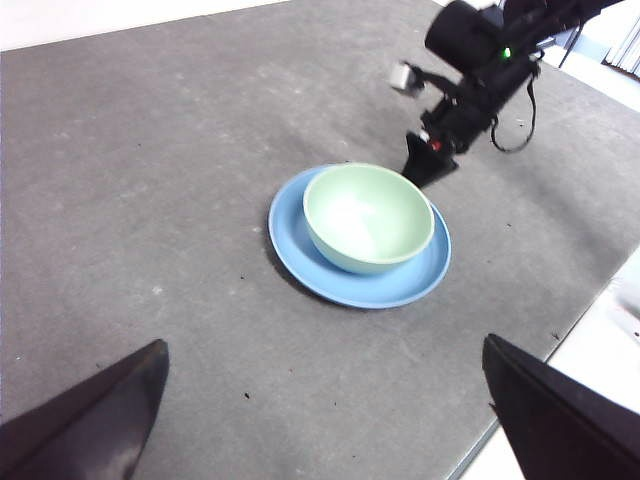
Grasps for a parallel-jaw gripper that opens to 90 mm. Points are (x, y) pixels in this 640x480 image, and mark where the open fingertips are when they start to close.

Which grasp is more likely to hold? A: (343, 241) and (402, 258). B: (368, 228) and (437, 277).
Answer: B

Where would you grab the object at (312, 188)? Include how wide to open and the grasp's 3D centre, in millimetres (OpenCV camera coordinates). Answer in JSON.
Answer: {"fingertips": [[291, 208], [353, 221]], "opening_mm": 69, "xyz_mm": [-6, -28, 489]}

